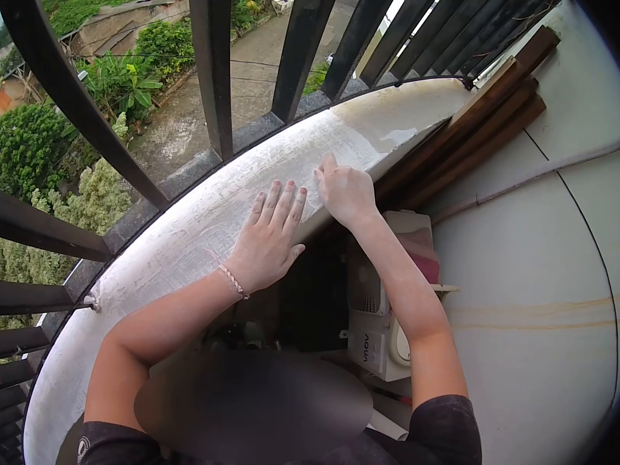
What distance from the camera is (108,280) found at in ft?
0.954

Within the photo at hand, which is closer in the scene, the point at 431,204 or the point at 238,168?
the point at 238,168

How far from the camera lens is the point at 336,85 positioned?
346 mm

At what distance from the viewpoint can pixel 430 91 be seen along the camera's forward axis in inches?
24.00

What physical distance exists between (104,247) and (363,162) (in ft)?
1.537

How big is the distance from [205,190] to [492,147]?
1.025 m

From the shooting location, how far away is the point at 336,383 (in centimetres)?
136.9

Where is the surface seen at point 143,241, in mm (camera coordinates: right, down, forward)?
(-274, 16, 325)

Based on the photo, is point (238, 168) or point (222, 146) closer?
point (222, 146)

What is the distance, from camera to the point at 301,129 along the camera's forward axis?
1.455 ft

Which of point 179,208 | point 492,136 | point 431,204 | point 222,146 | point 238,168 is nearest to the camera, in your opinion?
point 222,146

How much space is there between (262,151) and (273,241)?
7.03 inches

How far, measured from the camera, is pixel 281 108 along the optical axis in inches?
12.71

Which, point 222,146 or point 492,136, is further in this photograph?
point 492,136

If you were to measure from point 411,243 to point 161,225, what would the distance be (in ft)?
2.780

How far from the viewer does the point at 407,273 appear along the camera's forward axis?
32.8cm

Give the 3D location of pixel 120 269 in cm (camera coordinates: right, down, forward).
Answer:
(-31.4, 6.2, 30.2)

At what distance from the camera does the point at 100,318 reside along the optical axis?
0.883ft

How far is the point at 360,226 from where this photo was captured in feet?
1.144

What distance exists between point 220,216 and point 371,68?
0.400 meters

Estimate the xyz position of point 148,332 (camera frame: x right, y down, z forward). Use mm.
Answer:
(-207, 132, 237)

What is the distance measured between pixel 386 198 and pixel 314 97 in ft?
2.393

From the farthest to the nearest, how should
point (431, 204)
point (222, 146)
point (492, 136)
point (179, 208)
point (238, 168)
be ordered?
point (431, 204)
point (492, 136)
point (238, 168)
point (179, 208)
point (222, 146)
